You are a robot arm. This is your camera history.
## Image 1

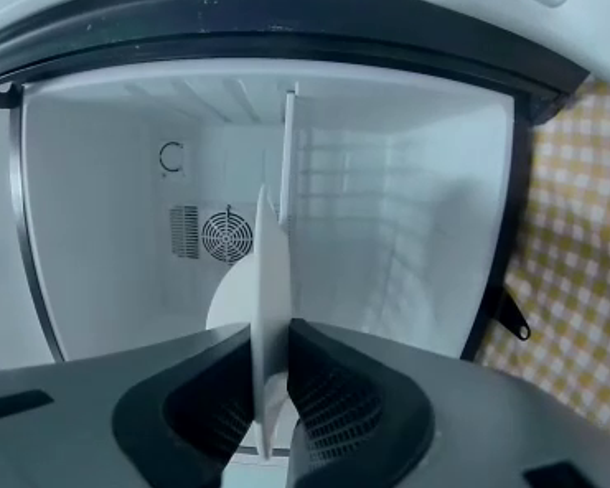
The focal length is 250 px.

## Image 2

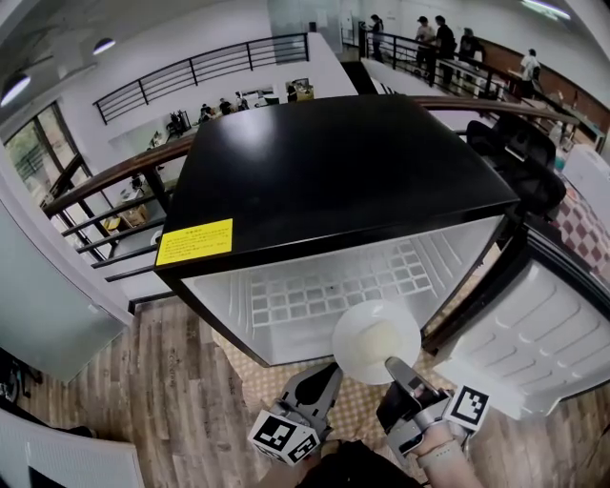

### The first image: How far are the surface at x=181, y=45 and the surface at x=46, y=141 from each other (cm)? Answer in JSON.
{"value_cm": 17.7}

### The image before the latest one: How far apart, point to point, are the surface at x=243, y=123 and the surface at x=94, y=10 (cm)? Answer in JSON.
{"value_cm": 24.4}

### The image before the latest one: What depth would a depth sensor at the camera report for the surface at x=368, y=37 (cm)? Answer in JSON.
{"value_cm": 9.4}

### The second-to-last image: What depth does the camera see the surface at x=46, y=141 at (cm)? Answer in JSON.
{"value_cm": 14.6}

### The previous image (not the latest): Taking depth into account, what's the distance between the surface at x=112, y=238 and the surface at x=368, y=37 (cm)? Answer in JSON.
{"value_cm": 34.5}

